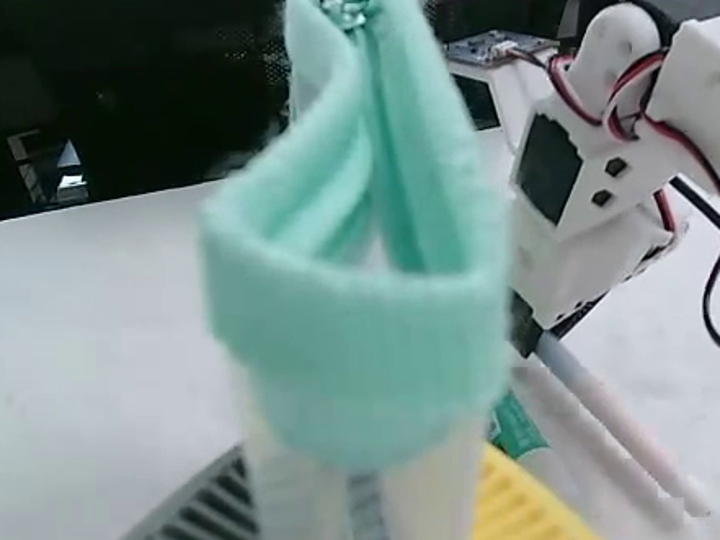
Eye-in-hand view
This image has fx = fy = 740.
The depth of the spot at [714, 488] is 29cm.
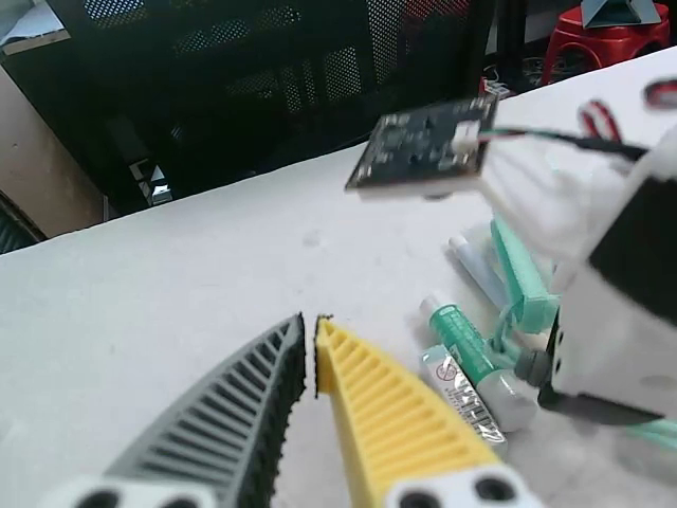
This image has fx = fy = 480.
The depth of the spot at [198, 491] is 7cm.
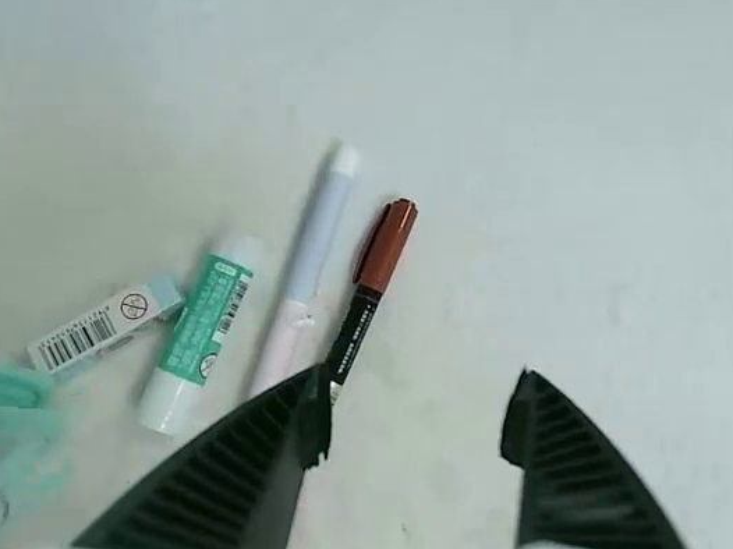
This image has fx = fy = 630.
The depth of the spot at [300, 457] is 12cm.
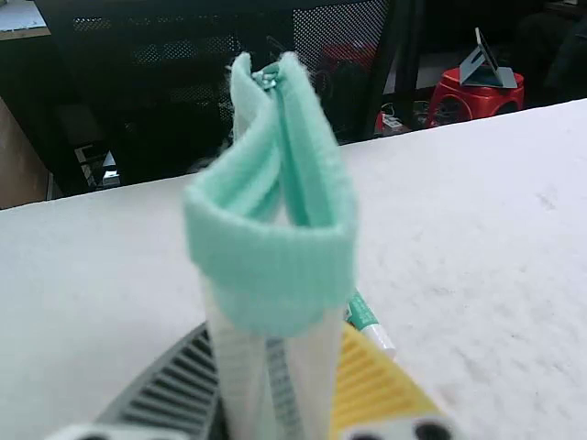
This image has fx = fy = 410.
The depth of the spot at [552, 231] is 39cm.
